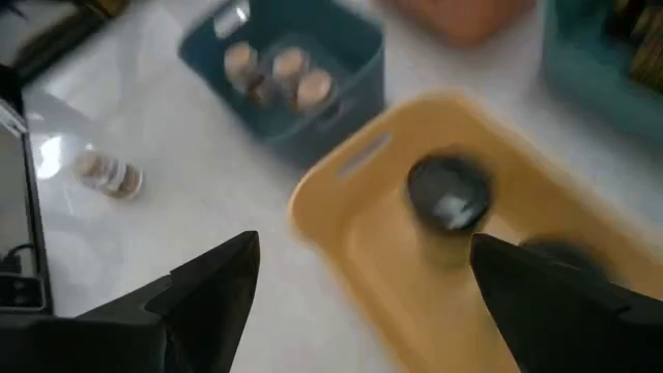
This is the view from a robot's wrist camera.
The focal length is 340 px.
claw tip to the dark-topped jar at pixel [445, 200] distance ... 3 inches
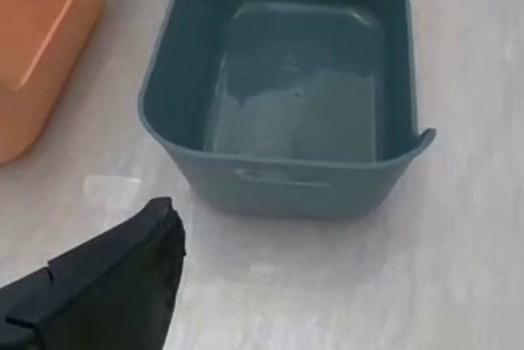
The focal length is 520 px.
claw tip to the blue bin at pixel [285, 67] distance ... 10 inches
